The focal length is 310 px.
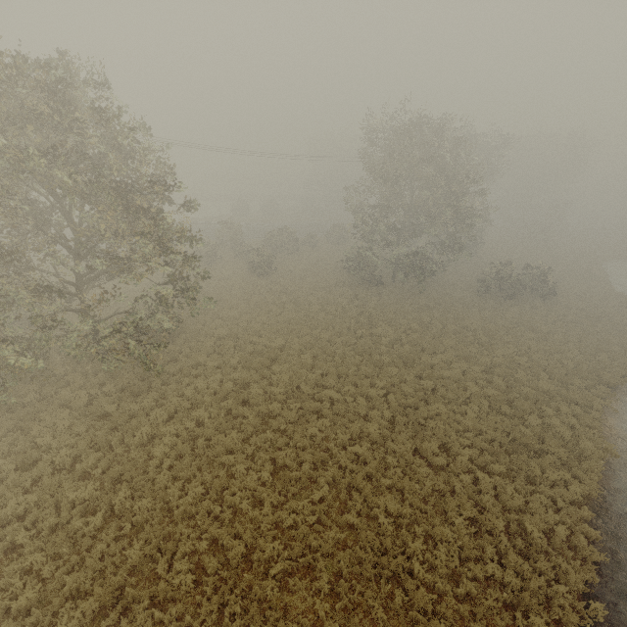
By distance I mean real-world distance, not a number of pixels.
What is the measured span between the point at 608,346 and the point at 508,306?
24.3 feet

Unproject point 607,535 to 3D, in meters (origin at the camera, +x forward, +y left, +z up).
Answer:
(11.21, -10.53, -7.94)

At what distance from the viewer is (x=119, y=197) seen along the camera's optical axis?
12336 millimetres

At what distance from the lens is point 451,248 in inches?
1108

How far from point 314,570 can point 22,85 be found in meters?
17.9

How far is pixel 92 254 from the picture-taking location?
13688 mm

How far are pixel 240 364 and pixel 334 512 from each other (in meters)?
9.24

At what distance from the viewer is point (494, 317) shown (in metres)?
25.7

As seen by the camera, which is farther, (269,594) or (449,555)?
(449,555)

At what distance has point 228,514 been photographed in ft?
34.4

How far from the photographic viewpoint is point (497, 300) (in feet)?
95.3

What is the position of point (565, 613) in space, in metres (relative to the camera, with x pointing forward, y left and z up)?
(9.01, -7.25, -8.63)

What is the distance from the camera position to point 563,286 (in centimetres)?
3447

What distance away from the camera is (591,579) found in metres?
9.78

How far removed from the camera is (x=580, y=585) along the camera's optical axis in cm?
941

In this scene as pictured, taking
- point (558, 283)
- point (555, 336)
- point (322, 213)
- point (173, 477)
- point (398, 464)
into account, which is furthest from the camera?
point (322, 213)

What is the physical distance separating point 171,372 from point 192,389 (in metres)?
1.97

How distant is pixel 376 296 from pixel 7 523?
24.8m

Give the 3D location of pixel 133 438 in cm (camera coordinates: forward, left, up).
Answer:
(1340, 768, -534)

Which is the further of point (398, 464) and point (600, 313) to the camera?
point (600, 313)

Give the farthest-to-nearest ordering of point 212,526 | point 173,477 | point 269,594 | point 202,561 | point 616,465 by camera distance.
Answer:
point 616,465 > point 173,477 > point 212,526 > point 202,561 > point 269,594

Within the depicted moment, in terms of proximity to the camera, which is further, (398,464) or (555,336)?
(555,336)
